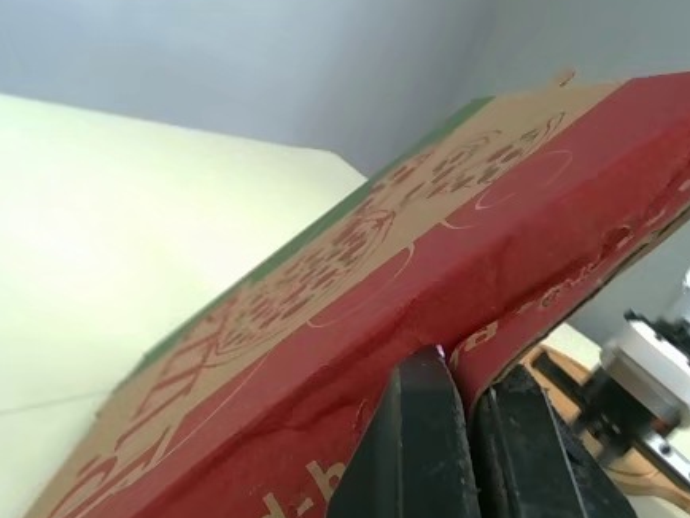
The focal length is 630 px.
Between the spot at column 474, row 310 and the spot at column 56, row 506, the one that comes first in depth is the spot at column 474, row 310.
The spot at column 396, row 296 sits 108 mm from the camera.
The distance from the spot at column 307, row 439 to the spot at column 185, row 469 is 29 mm.
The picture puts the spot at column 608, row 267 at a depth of 85 mm.
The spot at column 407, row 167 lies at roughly 205 mm from the camera.
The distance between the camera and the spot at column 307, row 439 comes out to 107 mm.
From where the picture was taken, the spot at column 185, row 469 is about 120 mm away.
